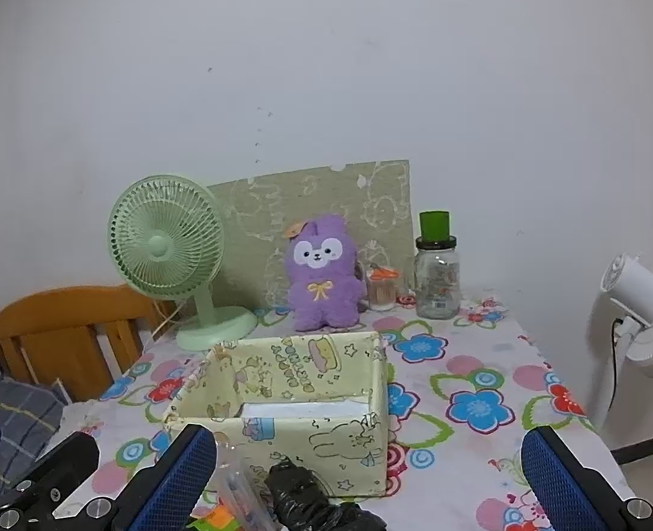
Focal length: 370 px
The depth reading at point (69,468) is 0.10 m.
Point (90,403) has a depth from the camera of 0.65 m.
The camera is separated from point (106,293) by 0.81 m.
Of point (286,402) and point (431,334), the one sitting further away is point (431,334).
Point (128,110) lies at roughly 0.72 m from the camera.
